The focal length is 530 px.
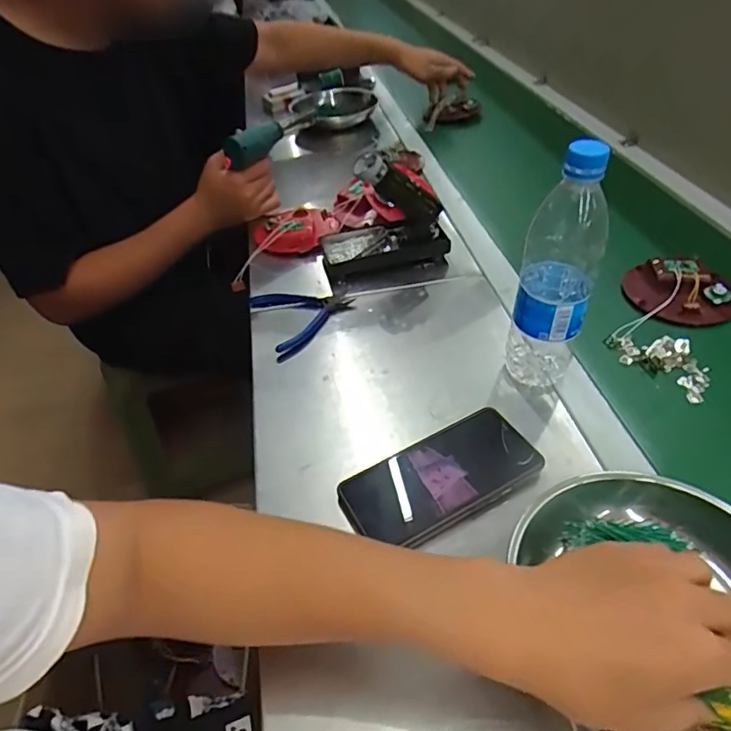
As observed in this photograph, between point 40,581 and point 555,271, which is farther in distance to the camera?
point 555,271

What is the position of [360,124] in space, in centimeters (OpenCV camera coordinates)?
(-1.0, -50.3, 110.0)

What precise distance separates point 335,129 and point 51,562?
1017 mm

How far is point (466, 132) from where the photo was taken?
1.127 m

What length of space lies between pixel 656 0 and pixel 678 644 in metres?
0.868

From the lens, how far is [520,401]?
56.6 cm

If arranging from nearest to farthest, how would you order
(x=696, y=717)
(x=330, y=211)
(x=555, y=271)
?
(x=696, y=717), (x=555, y=271), (x=330, y=211)

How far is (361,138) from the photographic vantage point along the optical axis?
1.130 meters

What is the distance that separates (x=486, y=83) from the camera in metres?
1.096

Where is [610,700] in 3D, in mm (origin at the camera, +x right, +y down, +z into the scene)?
(122, 167, 264)

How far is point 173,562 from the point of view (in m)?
0.314

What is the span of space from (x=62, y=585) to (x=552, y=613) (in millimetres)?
243

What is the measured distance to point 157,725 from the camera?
1.536ft

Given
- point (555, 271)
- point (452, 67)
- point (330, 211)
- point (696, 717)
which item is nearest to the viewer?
point (696, 717)

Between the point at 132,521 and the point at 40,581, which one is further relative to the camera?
the point at 132,521

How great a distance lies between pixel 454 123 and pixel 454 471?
34.86 inches

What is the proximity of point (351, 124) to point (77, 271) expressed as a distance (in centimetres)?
62.3

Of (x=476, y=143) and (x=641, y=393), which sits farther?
(x=476, y=143)

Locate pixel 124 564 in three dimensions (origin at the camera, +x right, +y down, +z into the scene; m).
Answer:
(-0.143, 0.118, 0.312)

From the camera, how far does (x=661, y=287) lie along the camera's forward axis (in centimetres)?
61.5

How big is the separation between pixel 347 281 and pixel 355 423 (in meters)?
0.243

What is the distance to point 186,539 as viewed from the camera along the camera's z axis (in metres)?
0.321

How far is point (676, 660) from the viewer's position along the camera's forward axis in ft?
0.825
